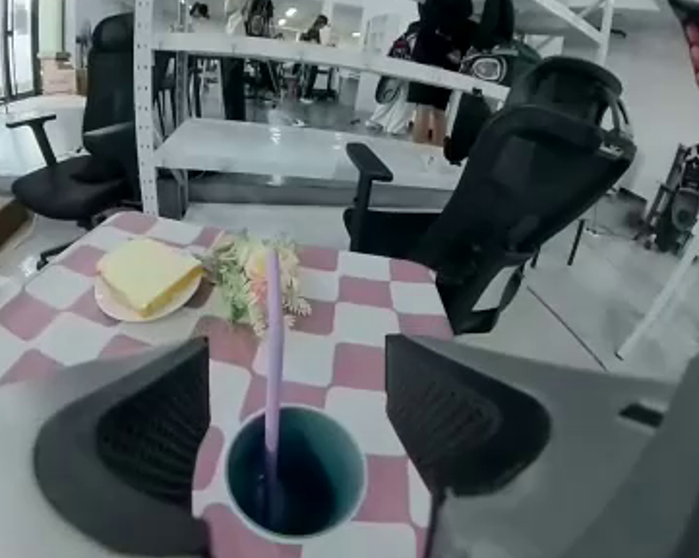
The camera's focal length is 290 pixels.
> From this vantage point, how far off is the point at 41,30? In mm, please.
1844 millimeters
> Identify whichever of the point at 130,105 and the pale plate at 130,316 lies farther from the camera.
The point at 130,105
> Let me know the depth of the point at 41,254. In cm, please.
90.8 centimeters
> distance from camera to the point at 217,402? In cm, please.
28.2 centimeters
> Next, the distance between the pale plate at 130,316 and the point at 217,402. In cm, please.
15.5 centimeters
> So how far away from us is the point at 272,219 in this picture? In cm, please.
148.9 centimeters
